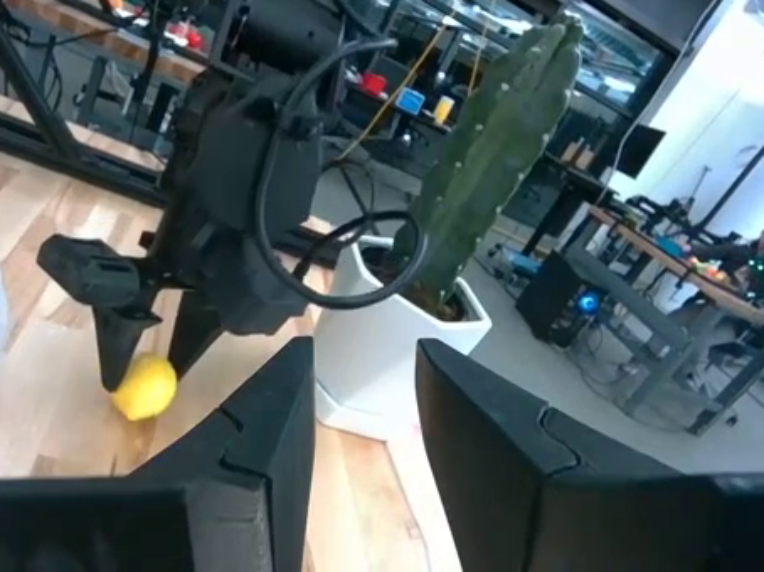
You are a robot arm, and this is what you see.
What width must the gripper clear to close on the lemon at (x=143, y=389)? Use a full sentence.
The lemon at (x=143, y=389) measures 4.5 cm across.
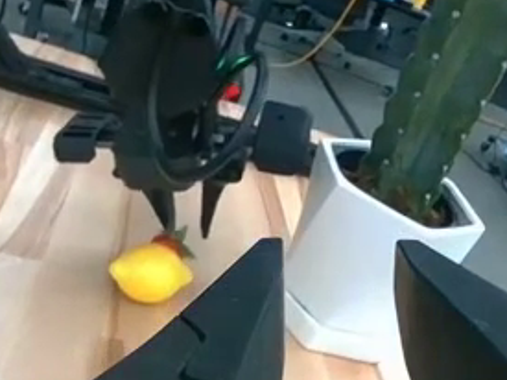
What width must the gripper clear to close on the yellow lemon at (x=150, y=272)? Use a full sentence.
The yellow lemon at (x=150, y=272) measures 4.7 cm across.
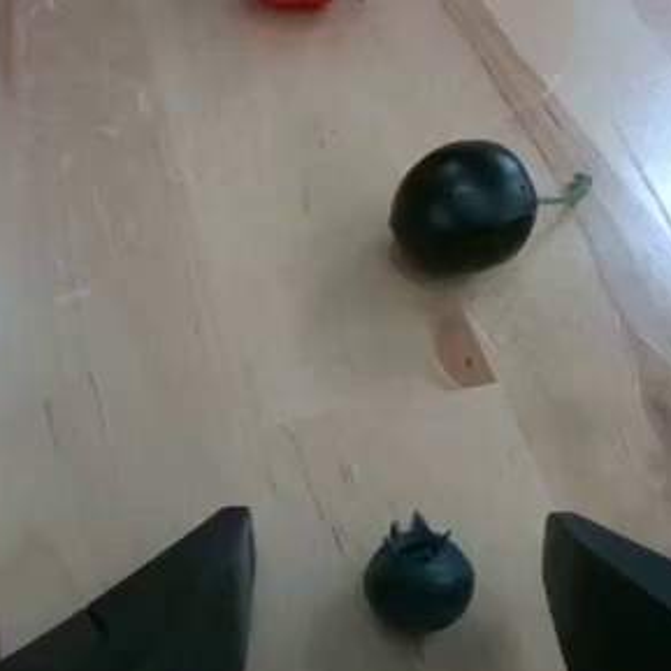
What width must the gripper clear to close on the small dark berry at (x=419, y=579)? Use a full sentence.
The small dark berry at (x=419, y=579) measures 1.5 cm across.
